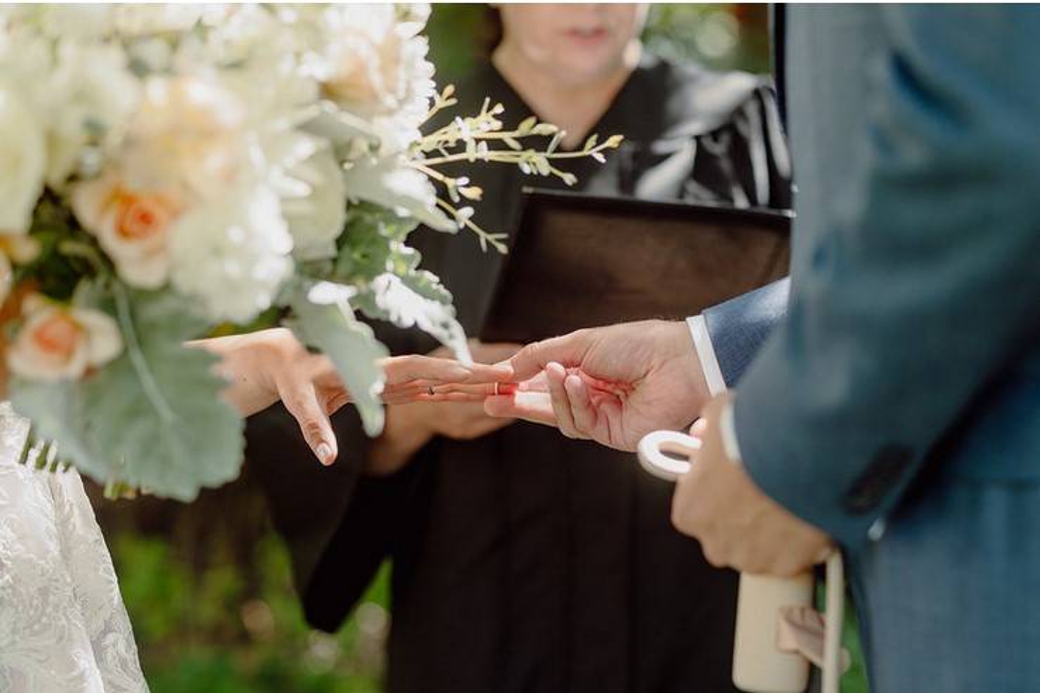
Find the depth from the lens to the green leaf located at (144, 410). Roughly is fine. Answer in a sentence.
The distance from the camera to the green leaf located at (144, 410) is 1.1 meters.
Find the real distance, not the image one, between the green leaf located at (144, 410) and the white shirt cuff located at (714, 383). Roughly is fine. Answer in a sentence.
From the green leaf located at (144, 410) to the white shirt cuff located at (714, 383) it is 0.5 meters.
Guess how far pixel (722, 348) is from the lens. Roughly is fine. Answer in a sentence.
Measured from the camera, pixel (722, 348) is 1.5 meters away.
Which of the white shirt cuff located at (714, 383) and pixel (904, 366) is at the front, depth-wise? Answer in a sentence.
Between the white shirt cuff located at (714, 383) and pixel (904, 366), the lens is nearest to pixel (904, 366).
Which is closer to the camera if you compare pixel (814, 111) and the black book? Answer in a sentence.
In this photo, of pixel (814, 111) and the black book, the one closer to the camera is pixel (814, 111).
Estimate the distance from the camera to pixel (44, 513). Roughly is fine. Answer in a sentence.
Relative to the camera, pixel (44, 513) sits at a depth of 1.4 meters.
